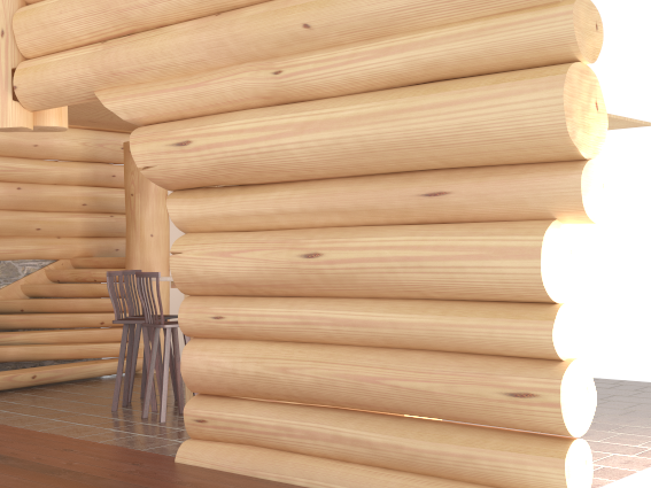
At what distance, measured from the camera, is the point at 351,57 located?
20.8 ft

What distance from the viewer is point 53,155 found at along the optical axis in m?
13.1

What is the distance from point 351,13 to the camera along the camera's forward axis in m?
6.27

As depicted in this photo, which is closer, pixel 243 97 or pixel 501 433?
pixel 501 433

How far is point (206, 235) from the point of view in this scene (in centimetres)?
720

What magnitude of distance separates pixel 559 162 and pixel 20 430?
17.1 feet

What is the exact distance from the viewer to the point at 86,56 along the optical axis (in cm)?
798

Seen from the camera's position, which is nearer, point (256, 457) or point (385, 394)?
point (385, 394)

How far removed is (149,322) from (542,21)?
4843mm

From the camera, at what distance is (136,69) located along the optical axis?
7.62m

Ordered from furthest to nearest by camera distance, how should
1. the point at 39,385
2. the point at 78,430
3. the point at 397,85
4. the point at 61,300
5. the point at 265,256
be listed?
the point at 61,300 > the point at 39,385 > the point at 78,430 > the point at 265,256 > the point at 397,85

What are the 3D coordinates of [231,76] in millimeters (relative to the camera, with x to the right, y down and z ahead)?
(-651, -1159, 7004)

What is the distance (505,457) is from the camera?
18.4ft

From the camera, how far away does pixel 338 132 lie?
6271mm

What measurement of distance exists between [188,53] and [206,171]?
88cm

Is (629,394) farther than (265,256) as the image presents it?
Yes

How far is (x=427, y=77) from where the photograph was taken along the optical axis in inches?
239

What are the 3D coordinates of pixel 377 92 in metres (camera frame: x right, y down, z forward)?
(0.31, -0.93, 6.28)

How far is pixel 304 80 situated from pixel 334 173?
25.3 inches

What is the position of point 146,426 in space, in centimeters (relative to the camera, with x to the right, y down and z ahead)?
(-153, 157, 866)

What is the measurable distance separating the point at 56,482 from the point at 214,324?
149cm

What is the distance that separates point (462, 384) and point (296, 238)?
1.51 m

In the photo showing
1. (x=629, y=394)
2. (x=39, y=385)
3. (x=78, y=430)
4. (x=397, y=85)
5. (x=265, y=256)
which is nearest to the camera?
(x=397, y=85)
